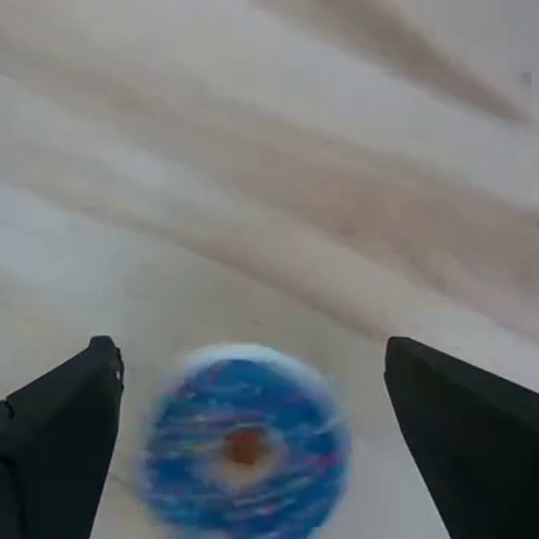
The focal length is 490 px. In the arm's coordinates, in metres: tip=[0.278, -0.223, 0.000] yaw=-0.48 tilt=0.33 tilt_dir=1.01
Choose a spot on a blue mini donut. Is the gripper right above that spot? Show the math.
Blue mini donut: at (243, 440)
Spot straight below the gripper: (254, 349)
Error right in the image ≈ -0.003 m
Error up in the image ≈ -0.017 m
Image right, in the arm's axes = (cos(yaw), sin(yaw)) = (cos(-0.48), sin(-0.48)) = (0.887, -0.462)
Image up, in the arm's axes = (-sin(yaw), cos(yaw)) = (0.462, 0.887)
Move = error right · image right + error up · image up = -0.003 · (0.887, -0.462) + (-0.017) · (0.462, 0.887) = (-0.011, -0.014) m
New position = tip + move = (0.278, -0.223) + (-0.011, -0.014) = (0.267, -0.237) m
Distance to move = √((-0.011)² + (-0.014)²) = 0.018 m
Lined up (within 0.02 m)? 0.018 < 0.02, so yes
